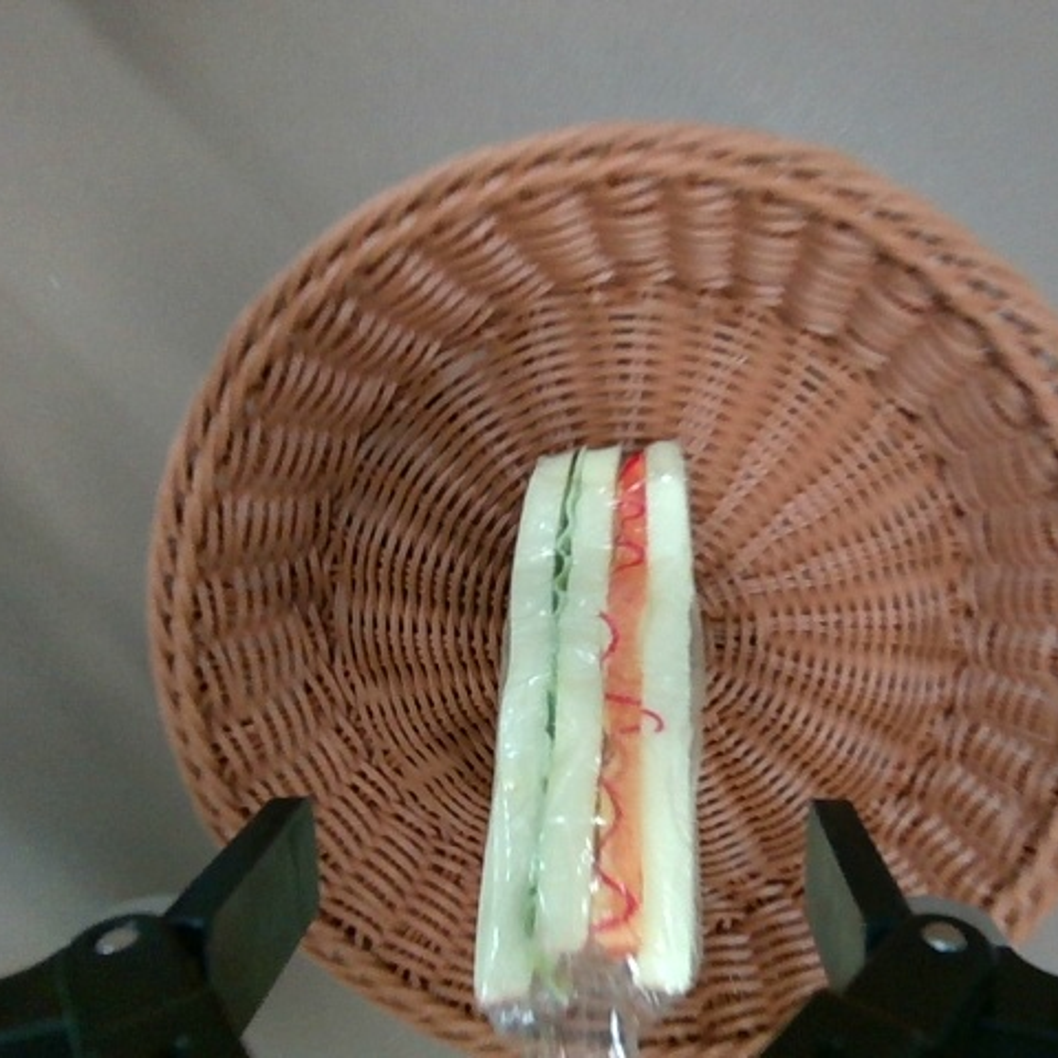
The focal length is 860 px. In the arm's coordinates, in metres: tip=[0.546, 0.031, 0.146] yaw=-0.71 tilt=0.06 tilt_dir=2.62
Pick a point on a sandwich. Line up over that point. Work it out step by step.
Sandwich: pixel (594, 737)
Spot straight below the gripper: (596, 707)
Error right in the image ~ 0.000 m
Error up in the image ~ -0.006 m
Image right, in the arm's axes = (cos(yaw), sin(yaw)) = (cos(-0.71), sin(-0.71)) = (0.758, -0.652)
Image up, in the arm's axes = (-sin(yaw), cos(yaw)) = (0.652, 0.758)
Move = error right * image right + error up * image up = 0.000 * (0.758, -0.652) + (-0.006) * (0.652, 0.758) = (-0.004, -0.005) m
Target = tip + move = (0.546, 0.031) + (-0.004, -0.005) = (0.542, 0.026) m
Length of the move = sqrt((-0.004)**2 + (-0.005)**2) = 0.006 m
Lined up already (within 0.02 m)? 0.006 < 0.02, so yes
